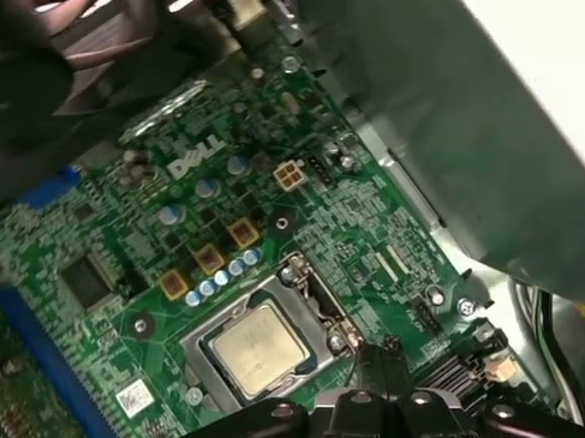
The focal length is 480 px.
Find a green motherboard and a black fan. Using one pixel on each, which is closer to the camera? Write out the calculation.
Green motherboard: pixel (231, 243), depth ≈ 20.7 cm
Black fan: pixel (45, 100), depth ≈ 12.1 cm
Comparison: 12.1 < 20.7
Closer to the camera: black fan
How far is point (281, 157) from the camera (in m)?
0.211
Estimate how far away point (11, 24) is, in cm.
10.4
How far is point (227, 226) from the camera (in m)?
0.208
